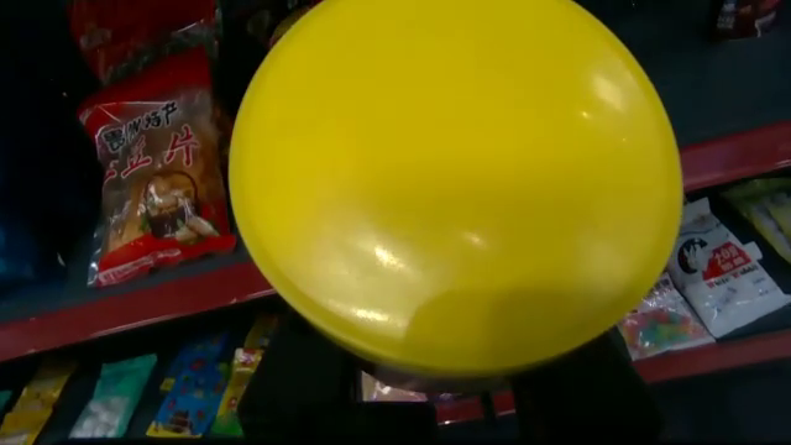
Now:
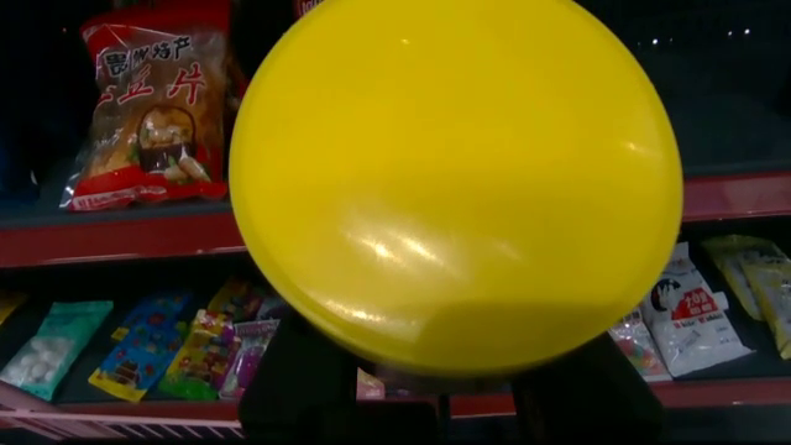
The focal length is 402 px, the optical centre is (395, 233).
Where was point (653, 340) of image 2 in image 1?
[688, 304]
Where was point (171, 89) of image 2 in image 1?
[167, 155]
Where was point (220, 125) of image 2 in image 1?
[219, 177]
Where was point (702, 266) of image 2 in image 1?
[727, 218]
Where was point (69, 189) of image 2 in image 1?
[94, 265]
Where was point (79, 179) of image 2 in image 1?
[101, 255]
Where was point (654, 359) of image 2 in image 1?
[692, 322]
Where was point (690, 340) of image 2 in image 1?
[726, 298]
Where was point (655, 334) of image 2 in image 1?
[689, 297]
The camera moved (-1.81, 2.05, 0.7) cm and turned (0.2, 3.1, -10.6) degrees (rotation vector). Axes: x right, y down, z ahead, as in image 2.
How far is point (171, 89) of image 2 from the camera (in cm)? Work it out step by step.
Same point in image 1: (167, 155)
Lens distortion: small
Corrected for the turn = (167, 155) rotated by (-0.2, -3.1, 10.6) degrees = (157, 110)
Disparity in y = 110 - 89 = 21 px
Pixels from centre = 110 - 233 = -123 px
Depth = (focal length × move down - pixels from centre × move ahead) / disparity = (402 × 2.05 - (-123) × 0.7) / 21 = (824.1 - (-86.1)) / 21 = 910.2 / 21 = 43.3 cm
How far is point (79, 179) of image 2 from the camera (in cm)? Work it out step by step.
Same point in image 1: (101, 255)
Lens distortion: small
Corrected for the turn = (101, 255) rotated by (-0.2, -3.1, 10.6) degrees = (67, 199)
Disparity in y = 199 - 179 = 20 px
Pixels from centre = 199 - 233 = -34 px
Depth = (focal length × move down - pixels from centre × move ahead) / disparity = (402 × 2.05 - (-34) × 0.7) / 20 = (824.1 - (-23.8)) / 20 = 847.9 / 20 = 42.4 cm
